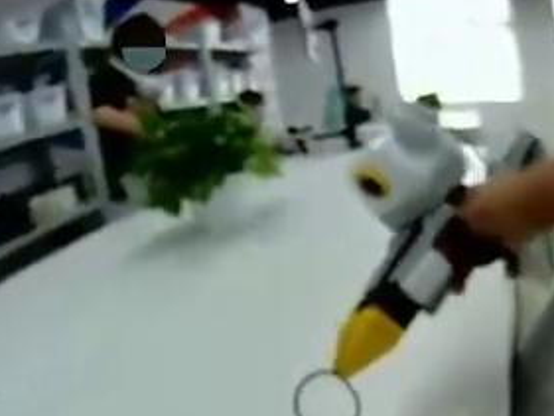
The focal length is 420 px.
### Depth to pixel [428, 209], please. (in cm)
28.1cm

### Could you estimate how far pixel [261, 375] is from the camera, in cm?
39.6cm

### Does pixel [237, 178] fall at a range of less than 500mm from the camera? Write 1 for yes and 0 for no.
0

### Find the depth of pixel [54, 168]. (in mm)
2712mm

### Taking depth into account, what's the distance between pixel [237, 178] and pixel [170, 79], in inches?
110.3in

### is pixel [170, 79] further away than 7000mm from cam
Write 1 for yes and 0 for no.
0

